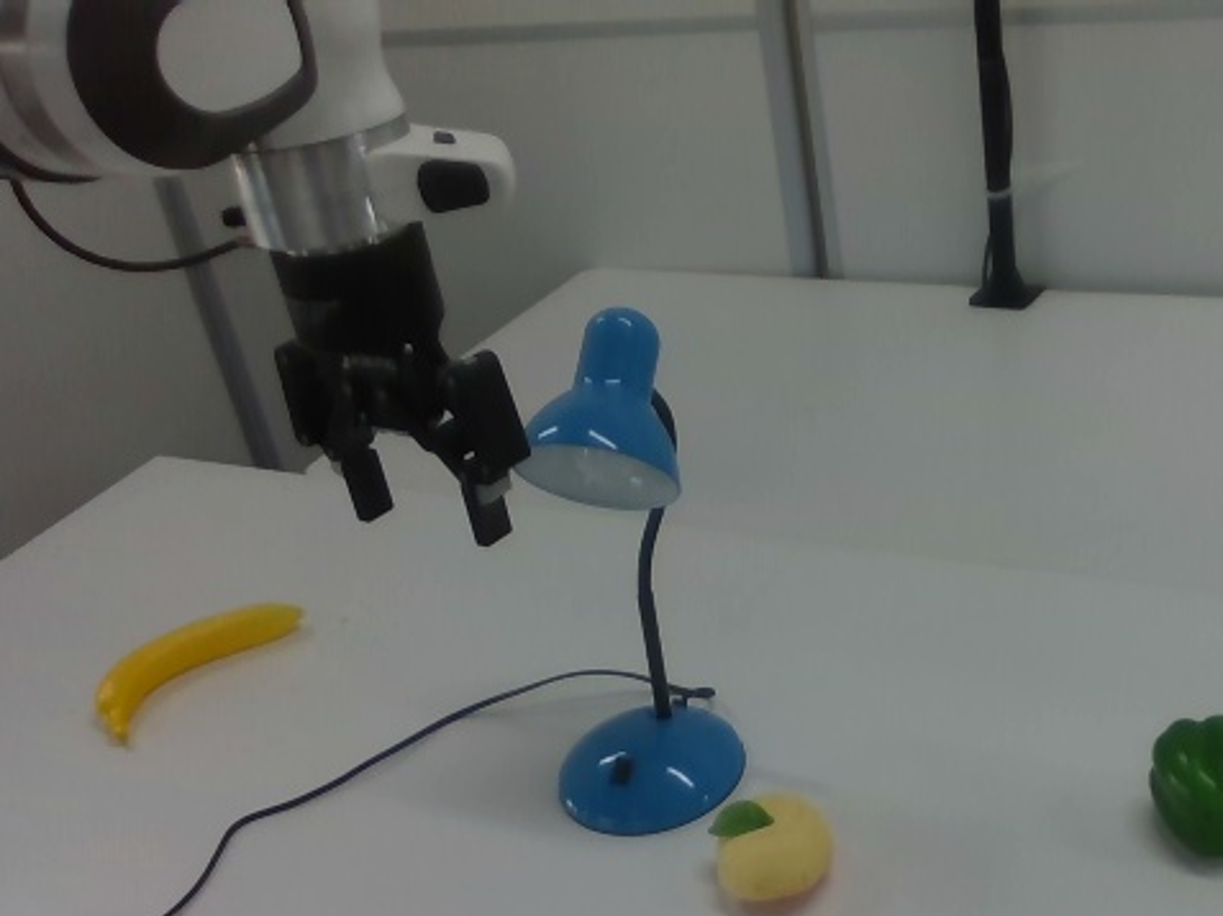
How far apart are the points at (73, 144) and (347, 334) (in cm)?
15.5
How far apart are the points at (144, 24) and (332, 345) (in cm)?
18.5
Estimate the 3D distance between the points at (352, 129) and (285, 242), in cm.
6.2
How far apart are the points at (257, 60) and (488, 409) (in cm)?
19.4
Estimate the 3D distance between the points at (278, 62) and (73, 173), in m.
0.10
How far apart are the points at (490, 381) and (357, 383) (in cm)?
8.0
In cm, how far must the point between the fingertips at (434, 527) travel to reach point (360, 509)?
4.7
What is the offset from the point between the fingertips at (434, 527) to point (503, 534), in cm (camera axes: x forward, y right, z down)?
-2.4, 4.3, 0.5
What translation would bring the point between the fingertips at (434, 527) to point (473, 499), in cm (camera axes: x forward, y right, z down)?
-4.8, 3.2, -1.2
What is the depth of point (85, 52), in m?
0.60
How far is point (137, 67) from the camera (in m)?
0.61
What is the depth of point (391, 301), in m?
0.76
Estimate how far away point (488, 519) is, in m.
0.82
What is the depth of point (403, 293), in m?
0.76
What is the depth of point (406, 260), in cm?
76.1
